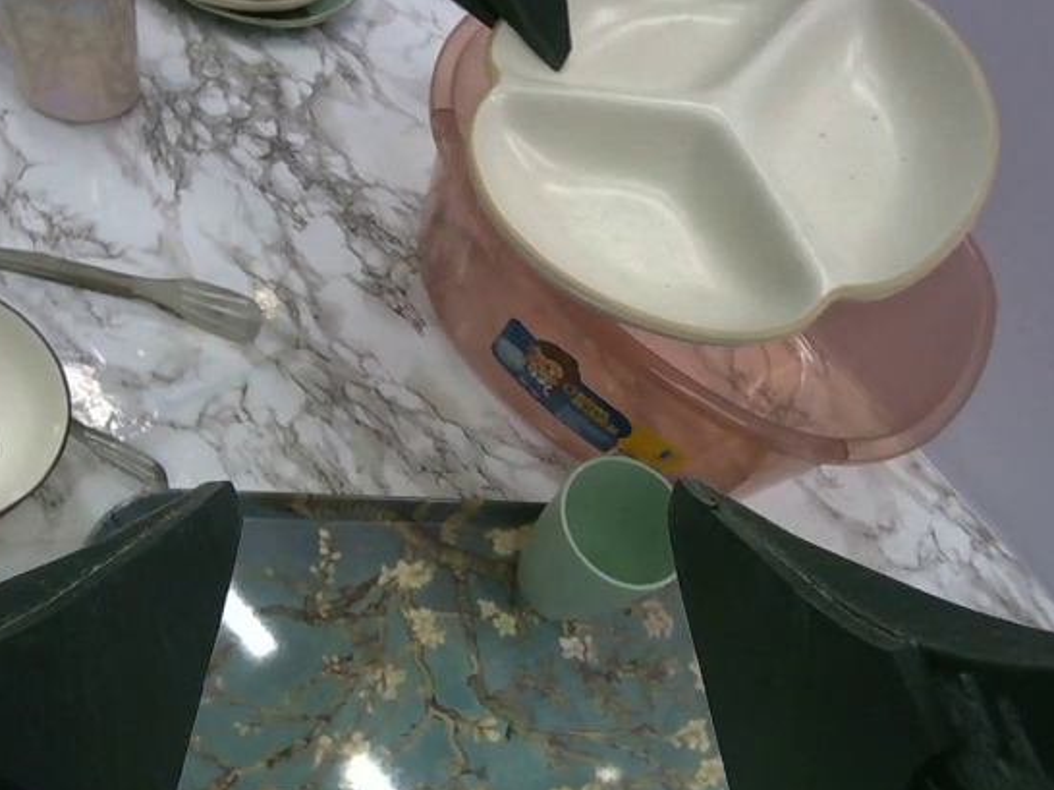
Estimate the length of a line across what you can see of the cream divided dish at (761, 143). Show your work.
Physical span ≈ 20.9 cm
Edges: (499, 30), (954, 248)
Span in pixels = √((954 - 499)² + (248 - 30)²) = 505 px
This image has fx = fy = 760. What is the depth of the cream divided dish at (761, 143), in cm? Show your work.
Distance = focal length · physical span / span in pixels = 760 · 20.9 / 505 = 31.5 cm
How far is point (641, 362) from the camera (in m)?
0.407
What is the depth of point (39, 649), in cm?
8.2
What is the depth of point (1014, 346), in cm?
58.7
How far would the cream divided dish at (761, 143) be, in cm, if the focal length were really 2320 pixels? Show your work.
Distance = focal length · physical span / span in pixels = 2320 · 20.9 / 505 = 96.0 cm
